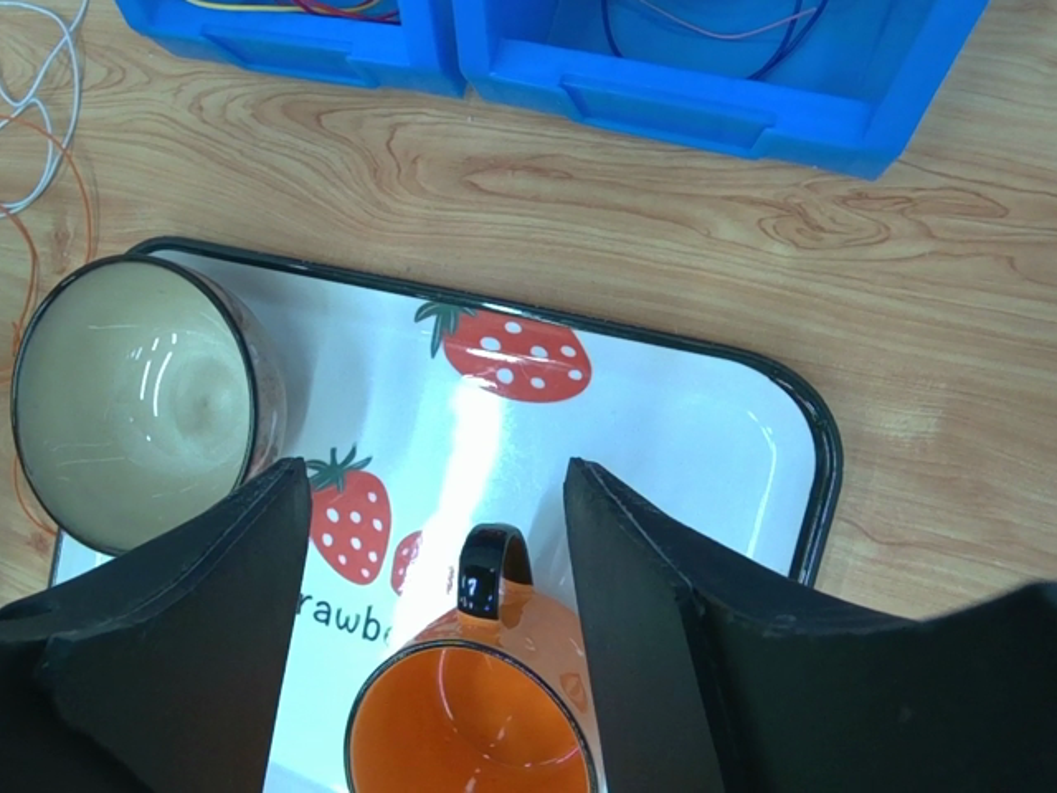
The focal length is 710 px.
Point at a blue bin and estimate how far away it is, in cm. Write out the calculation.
Location: (829, 114)
Edge pixels: (478, 89), (937, 89)
Size in pixels = 937 - 478 = 459 px
Physical size: about 15.2 cm
Depth = focal length * physical size / size in pixels = 710 * 15.2 / 459 = 23.5 cm
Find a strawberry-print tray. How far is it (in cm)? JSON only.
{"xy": [458, 389], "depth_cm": 32.1}
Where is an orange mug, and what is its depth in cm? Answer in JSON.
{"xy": [473, 719], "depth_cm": 30.6}
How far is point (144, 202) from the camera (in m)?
0.381
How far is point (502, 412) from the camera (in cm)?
31.5
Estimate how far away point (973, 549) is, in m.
0.261
